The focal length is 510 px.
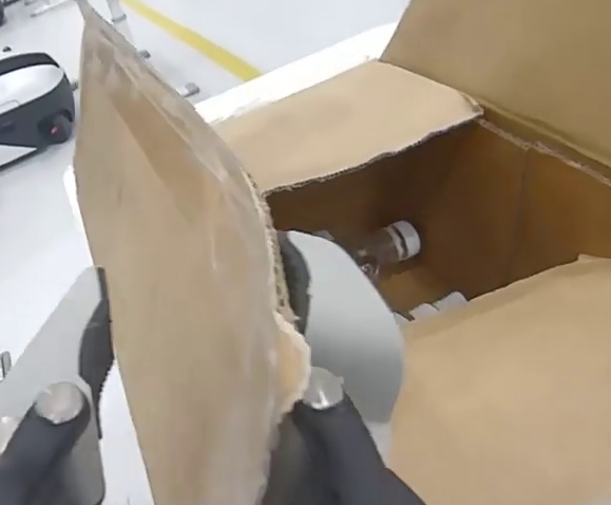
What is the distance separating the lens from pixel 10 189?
189.1 centimetres

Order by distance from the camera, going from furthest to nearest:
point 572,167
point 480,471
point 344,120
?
1. point 344,120
2. point 572,167
3. point 480,471

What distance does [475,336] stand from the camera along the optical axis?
0.236 meters

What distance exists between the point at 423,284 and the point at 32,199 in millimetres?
1822

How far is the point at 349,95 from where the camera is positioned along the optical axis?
357mm

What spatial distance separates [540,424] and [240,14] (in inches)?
119.26

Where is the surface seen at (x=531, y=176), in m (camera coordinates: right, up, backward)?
(0.120, 0.040, -0.304)

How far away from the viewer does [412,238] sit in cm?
39.8

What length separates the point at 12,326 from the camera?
132.8 centimetres

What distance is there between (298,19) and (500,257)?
254.4 centimetres

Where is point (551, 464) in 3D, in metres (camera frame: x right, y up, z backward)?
(0.077, -0.068, -0.173)

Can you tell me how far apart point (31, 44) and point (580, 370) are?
12.870ft

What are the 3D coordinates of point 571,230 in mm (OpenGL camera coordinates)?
(136, 10, -293)

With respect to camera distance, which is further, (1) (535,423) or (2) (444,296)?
(2) (444,296)

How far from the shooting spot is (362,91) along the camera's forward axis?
1.173 ft

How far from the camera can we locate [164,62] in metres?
2.547

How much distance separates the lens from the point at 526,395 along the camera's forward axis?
19.8 cm

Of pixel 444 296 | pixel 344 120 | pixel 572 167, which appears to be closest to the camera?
pixel 572 167

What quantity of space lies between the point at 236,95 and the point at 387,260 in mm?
471

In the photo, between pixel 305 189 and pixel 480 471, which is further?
pixel 305 189

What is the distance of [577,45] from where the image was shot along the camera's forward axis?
283mm

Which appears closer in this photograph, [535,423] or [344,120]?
[535,423]

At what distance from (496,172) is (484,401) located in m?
0.167
